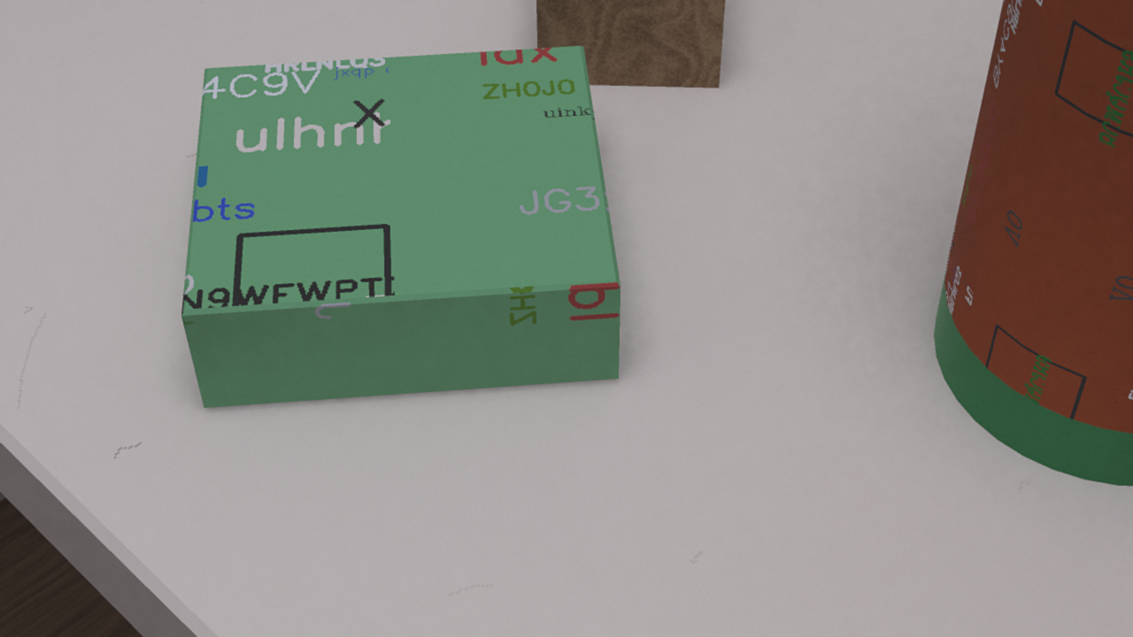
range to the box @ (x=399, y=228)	328 mm
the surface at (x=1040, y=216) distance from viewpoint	288 mm
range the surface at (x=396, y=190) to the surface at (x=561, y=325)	43 mm
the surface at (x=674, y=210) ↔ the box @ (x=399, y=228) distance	71 mm
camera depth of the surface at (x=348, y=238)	326 mm
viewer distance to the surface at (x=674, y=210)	371 mm
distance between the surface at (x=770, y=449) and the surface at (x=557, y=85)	91 mm
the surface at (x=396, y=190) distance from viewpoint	336 mm
